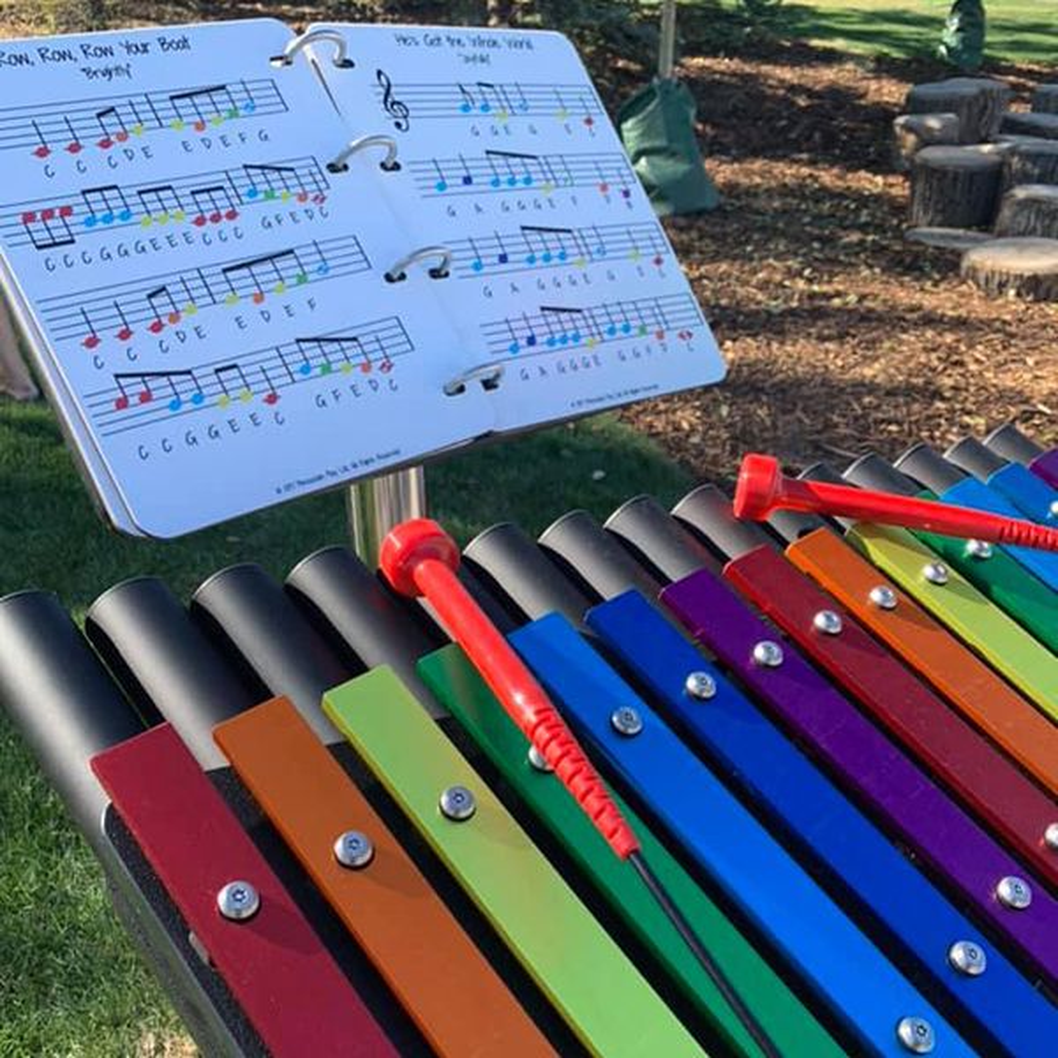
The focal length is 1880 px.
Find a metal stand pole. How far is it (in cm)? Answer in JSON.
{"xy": [385, 508], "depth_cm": 134.8}
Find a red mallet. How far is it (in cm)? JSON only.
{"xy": [533, 715], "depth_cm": 105.5}
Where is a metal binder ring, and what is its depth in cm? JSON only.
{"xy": [316, 39], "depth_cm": 121.7}
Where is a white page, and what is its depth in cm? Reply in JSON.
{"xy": [529, 216], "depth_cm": 127.6}
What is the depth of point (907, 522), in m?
1.264
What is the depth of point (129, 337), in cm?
111.0
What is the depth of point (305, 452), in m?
1.145
